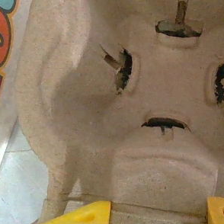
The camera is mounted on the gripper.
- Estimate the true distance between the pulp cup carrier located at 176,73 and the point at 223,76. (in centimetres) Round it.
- roughly 2 cm
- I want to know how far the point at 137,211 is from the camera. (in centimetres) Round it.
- Looks like 9 cm.
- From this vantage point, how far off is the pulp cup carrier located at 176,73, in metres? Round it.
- 0.14 m, roughly.
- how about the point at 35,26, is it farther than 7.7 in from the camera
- Nope.
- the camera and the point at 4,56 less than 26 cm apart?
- Yep.
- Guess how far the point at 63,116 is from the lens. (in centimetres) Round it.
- 11 cm from the camera.
